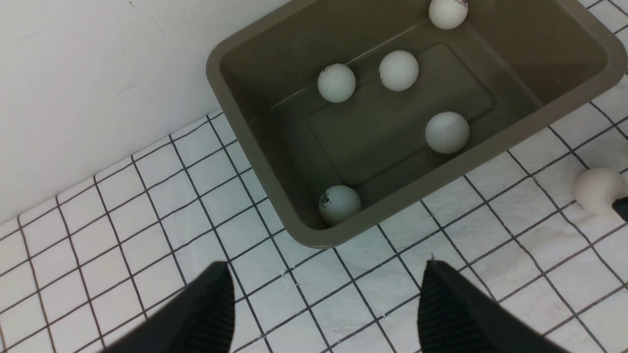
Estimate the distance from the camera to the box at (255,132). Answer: About 39.7 cm.
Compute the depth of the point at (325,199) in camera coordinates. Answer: About 41.6 cm.
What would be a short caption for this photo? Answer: White balls in and beside a dark tray
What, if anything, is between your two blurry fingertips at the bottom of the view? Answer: Nothing, they are empty
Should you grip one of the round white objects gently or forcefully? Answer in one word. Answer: Gently
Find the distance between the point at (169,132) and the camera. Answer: About 49.9 cm.
